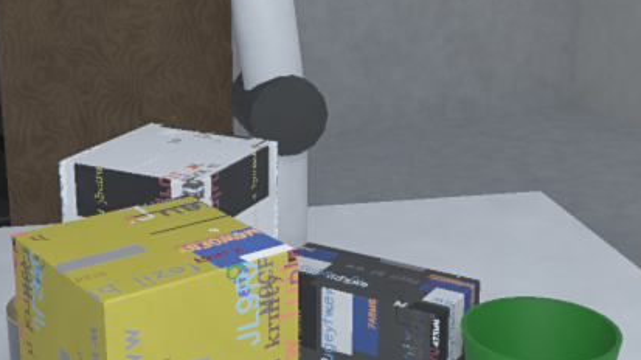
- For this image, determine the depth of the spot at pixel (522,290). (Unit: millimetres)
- 899 millimeters.
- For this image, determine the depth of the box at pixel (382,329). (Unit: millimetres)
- 706 millimeters.
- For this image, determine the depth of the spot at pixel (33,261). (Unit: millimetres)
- 383 millimeters.
